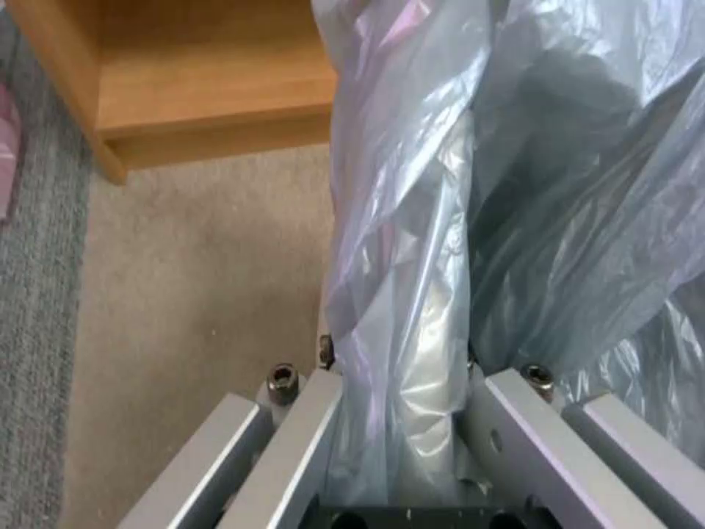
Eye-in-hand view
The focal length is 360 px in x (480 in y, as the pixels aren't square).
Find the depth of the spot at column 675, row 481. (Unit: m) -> 0.065 m
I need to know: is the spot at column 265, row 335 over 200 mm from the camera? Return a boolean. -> true
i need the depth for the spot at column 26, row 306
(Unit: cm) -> 38.4 cm
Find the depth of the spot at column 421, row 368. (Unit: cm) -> 8.9 cm
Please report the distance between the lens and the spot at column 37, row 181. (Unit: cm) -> 43.2 cm
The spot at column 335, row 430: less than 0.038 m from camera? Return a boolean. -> false
